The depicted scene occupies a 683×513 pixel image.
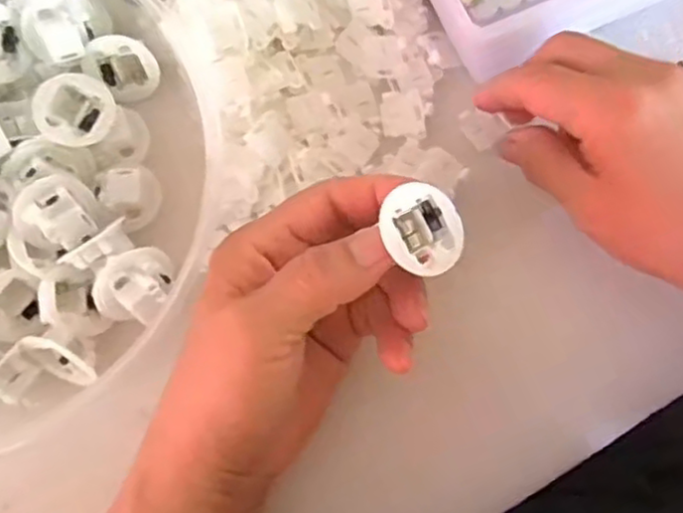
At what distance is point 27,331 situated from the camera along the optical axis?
0.315 metres

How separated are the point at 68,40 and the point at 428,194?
0.184m

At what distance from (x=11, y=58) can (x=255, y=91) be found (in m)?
0.109

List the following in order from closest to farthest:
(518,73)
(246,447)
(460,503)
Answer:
1. (246,447)
2. (518,73)
3. (460,503)

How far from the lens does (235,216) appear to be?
1.028 ft

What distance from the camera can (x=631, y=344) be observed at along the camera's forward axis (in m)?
0.297

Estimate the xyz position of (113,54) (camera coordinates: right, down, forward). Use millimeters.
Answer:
(-102, -92, 324)

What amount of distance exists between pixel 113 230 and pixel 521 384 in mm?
195

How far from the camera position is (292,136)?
31.9cm

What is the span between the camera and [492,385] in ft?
1.017

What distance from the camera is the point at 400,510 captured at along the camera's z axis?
29.8cm

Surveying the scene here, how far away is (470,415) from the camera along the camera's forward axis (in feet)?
1.010

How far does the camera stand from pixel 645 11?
322 millimetres

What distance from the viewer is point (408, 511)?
0.298 meters

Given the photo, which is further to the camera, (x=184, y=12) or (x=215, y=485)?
(x=184, y=12)

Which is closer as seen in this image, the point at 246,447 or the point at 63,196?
the point at 246,447

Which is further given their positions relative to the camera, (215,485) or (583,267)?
(583,267)

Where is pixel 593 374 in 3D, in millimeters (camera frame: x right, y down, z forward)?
(117, 55, 303)

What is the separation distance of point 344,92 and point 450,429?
0.541 feet

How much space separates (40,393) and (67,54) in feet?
0.488

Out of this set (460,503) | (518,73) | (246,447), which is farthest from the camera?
(460,503)

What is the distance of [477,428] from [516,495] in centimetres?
3.5

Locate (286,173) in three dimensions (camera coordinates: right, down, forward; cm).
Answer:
(-2.4, -3.8, 31.6)
